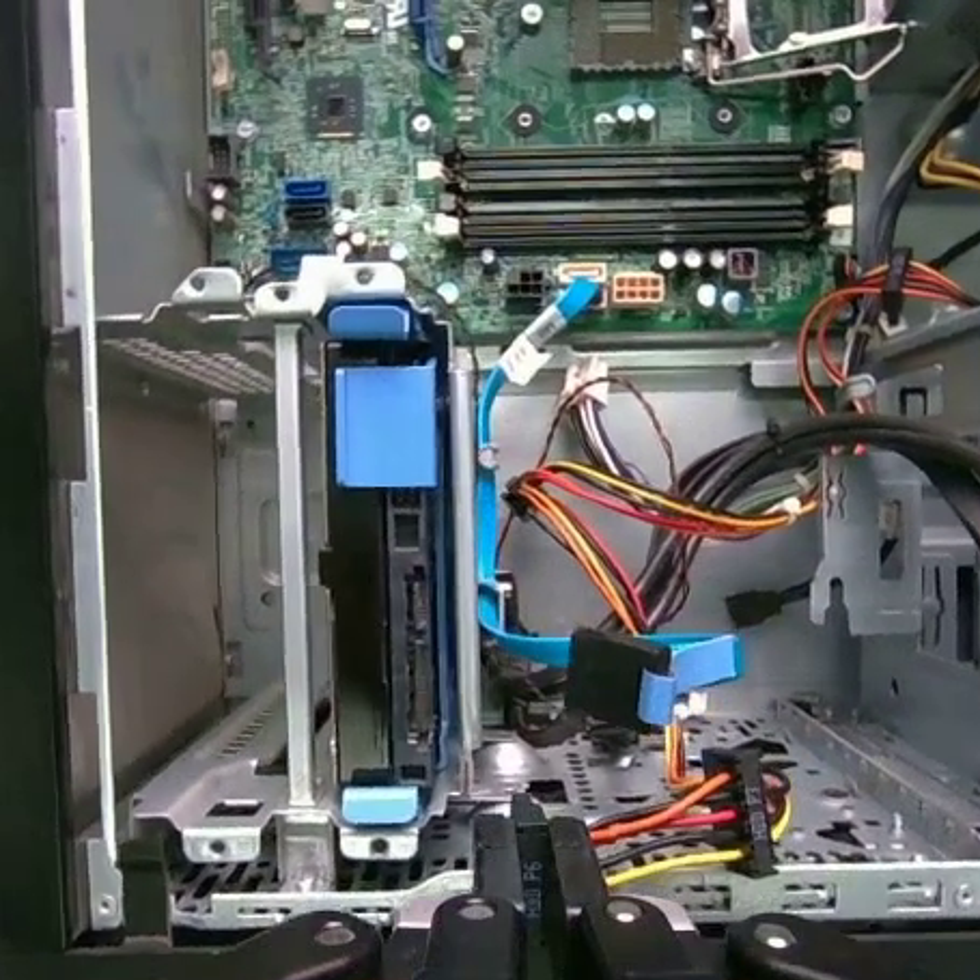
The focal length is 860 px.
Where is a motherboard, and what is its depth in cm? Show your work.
Location: (509, 149)
Opposite edges: (210, 172), (845, 172)
Size in pixels = 845 − 210 = 635 px
Physical size ≈ 23.0 cm
Depth = focal length × physical size / size in pixels = 860 × 23.0 / 635 = 31.1 cm
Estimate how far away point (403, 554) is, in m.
0.189
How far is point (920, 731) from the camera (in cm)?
28.3
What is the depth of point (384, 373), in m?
0.183
